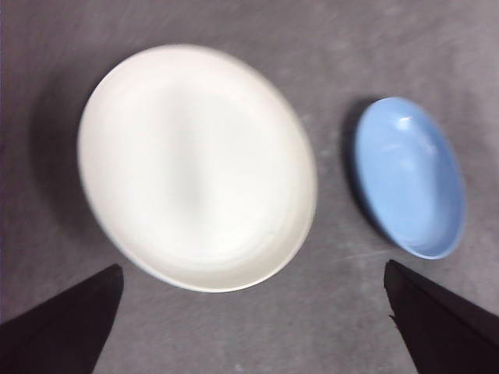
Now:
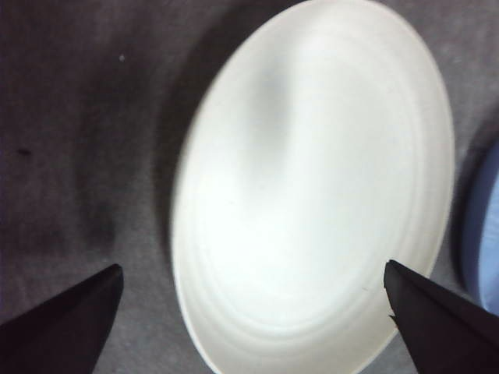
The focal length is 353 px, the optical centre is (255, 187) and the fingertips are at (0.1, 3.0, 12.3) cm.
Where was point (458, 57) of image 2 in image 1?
[298, 76]
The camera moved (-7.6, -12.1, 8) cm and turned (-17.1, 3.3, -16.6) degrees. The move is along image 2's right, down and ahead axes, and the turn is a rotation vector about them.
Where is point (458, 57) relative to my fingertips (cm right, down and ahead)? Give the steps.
In image 1: (298, 76)
Lens distortion: small
Without the rotation = (298, 76) rotated by (17.1, -3.3, 16.6) degrees = (333, -35)
Parallax in x = 333 − 458 = -125 px
Pixels from centre = 333 − 255 = 78 px
Depth = (focal length × move right − pixels from centre × move ahead) ÷ parallax = (353 × (-7.6) − 78 × 8) ÷ (-125) = (-2682.8 − 624) ÷ (-125) = -3306.8 ÷ (-125) = 26.5 cm
Right of the camera = (x − centre x) × depth ÷ focal length = (458 − 255) × 26.5 ÷ 353 = 15.2 cm
Down from the camera = (y − centre y) × depth ÷ focal length = (57 − 187) × 26.5 ÷ 353 = -9.8 cm
Offset = (right, down, depth) − fingertips = (15.2, -9.8, 26.5) − (0.1, 3.0, 12.3) = (15.1, -12.8, 14.2) cm
Is that point where the fingertips would close? no
